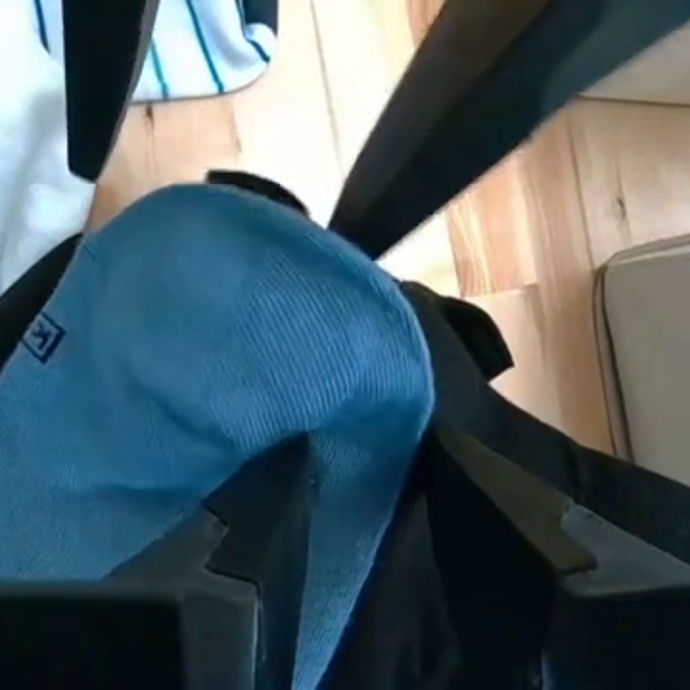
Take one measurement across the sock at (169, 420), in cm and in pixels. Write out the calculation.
Physical size ≈ 7.3 cm
Edge pixels: (12, 355), (389, 512)
Apparent size = √((389 − 12)² + (512 − 355)²) = 408 px
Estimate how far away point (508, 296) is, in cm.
29.0
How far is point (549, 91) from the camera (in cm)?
7.8
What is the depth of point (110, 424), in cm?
10.7
